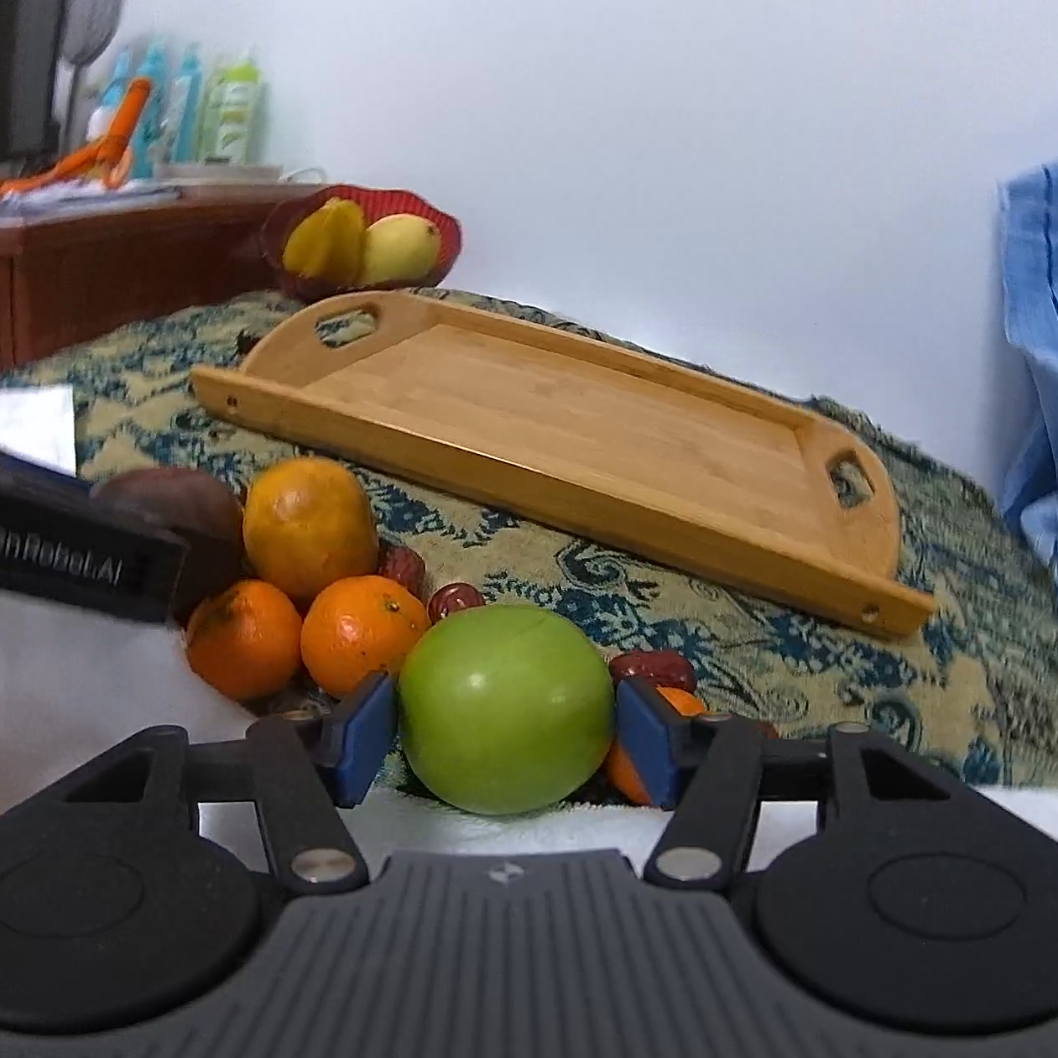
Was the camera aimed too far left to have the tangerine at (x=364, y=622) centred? no
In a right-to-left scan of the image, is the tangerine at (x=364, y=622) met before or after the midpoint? after
